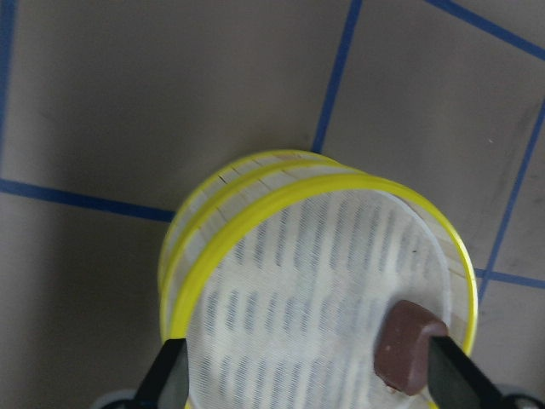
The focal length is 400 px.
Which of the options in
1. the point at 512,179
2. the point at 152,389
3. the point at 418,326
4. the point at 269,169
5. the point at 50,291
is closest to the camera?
the point at 152,389

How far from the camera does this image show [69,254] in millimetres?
325

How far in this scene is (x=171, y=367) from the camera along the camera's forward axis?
0.127 m

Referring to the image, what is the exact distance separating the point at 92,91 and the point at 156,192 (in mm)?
89

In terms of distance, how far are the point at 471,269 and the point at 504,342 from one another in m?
0.273

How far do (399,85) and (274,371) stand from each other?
0.874 feet

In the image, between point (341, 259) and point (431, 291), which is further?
point (431, 291)

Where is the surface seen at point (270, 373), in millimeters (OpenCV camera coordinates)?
(-7, 128, 301)

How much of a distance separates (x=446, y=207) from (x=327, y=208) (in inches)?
7.84

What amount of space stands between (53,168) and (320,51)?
23.2 centimetres

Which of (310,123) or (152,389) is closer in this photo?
(152,389)

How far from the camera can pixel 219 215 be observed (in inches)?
9.93

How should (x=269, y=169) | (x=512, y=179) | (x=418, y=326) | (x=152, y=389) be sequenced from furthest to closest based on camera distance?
(x=512, y=179) → (x=418, y=326) → (x=269, y=169) → (x=152, y=389)

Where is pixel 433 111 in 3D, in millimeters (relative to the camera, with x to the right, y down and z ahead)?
(145, -89, 377)

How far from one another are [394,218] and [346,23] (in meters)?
0.168

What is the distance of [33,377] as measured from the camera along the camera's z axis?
1.136 ft

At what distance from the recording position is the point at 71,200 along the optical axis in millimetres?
312

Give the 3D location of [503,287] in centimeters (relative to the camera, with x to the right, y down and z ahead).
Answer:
(26.6, 9.8, 47.2)

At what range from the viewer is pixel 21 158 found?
296 mm

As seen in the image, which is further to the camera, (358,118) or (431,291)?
(358,118)

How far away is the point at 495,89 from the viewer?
38.9cm

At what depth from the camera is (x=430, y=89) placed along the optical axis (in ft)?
1.213

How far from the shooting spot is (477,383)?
0.115 metres
